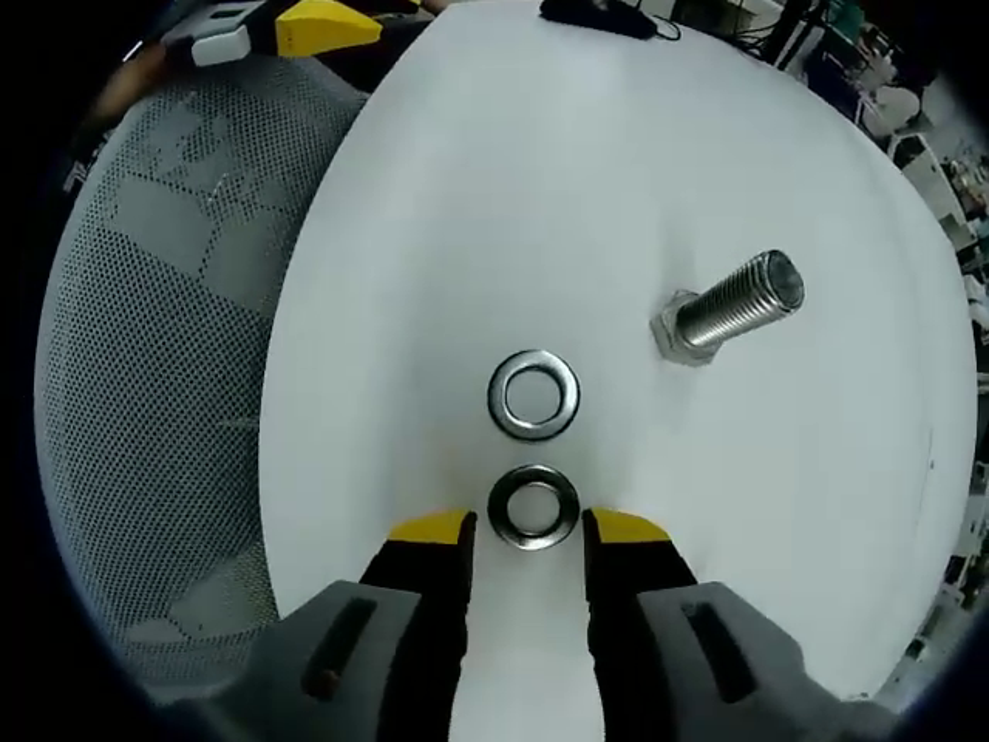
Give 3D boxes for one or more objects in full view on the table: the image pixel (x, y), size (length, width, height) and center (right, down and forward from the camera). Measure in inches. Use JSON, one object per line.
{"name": "silver hex bolt", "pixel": [768, 288], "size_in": [1.1, 1.0, 2.6], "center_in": [2.9, -0.7, 3.6]}

